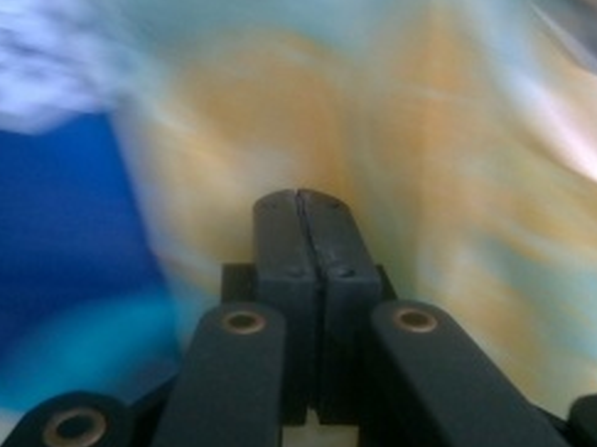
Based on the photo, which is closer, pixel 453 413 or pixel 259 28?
pixel 453 413

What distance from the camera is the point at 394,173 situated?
0.448 feet

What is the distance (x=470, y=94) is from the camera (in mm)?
143

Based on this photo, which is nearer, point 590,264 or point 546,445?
point 546,445

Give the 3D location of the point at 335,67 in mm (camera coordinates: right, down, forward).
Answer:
(8, -37, 127)

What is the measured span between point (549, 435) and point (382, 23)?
104 mm

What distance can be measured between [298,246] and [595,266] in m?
0.098

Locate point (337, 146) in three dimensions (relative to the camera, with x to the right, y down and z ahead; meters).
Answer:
(0.009, -0.019, 0.131)

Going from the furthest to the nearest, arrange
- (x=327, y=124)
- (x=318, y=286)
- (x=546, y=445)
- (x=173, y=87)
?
(x=327, y=124) → (x=173, y=87) → (x=318, y=286) → (x=546, y=445)

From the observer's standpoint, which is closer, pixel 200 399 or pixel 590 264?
pixel 200 399

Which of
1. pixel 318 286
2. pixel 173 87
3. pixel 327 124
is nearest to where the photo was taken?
pixel 318 286

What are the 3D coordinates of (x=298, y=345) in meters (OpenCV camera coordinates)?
(0.000, 0.018, 0.079)

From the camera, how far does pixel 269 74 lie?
0.391 ft

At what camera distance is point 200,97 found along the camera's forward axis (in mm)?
112

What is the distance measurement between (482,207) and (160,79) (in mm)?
87

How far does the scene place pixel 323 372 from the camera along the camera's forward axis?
0.261 feet

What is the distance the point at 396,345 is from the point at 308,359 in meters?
0.018

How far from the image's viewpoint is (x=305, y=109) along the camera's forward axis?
0.411 feet

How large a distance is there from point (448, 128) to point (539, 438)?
99mm

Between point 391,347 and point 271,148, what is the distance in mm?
68

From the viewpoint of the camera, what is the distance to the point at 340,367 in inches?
3.15

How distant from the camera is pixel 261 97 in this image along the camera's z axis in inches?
4.70

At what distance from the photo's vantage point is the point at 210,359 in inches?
2.44
